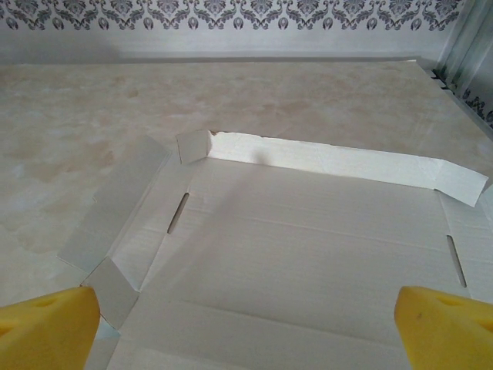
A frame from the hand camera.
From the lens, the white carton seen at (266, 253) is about 203 mm away.
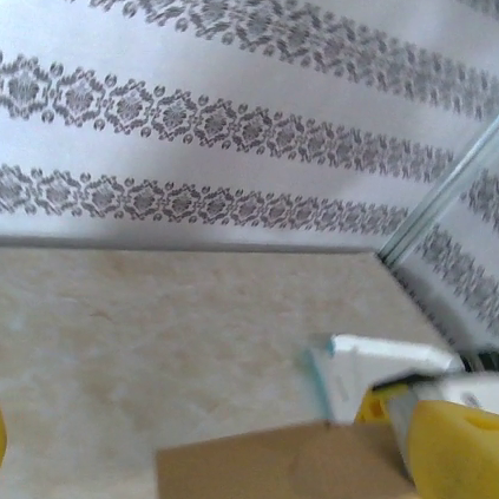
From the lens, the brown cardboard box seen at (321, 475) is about 216 mm away.
